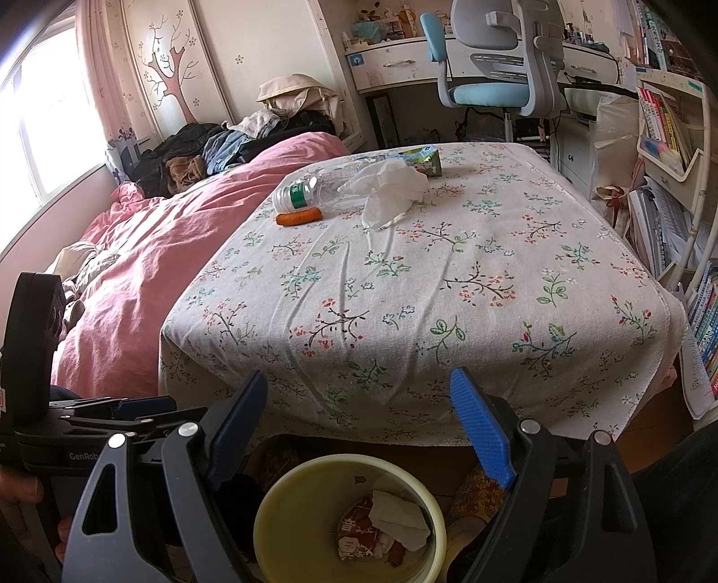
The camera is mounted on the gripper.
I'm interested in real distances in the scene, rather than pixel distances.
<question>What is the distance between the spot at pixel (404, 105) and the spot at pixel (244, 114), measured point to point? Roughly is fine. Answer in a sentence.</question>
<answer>The distance separating the spot at pixel (404, 105) and the spot at pixel (244, 114) is roughly 0.95 meters.</answer>
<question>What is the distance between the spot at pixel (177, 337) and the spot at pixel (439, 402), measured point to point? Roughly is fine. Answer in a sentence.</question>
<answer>The distance separating the spot at pixel (177, 337) and the spot at pixel (439, 402) is roughly 0.29 meters.</answer>
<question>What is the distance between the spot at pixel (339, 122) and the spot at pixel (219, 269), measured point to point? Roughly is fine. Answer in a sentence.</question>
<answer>The distance separating the spot at pixel (339, 122) and the spot at pixel (219, 269) is roughly 0.98 meters.</answer>
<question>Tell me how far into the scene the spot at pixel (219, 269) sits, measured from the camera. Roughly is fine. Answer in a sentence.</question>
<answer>Looking through the camera, the spot at pixel (219, 269) is about 0.33 meters away.</answer>
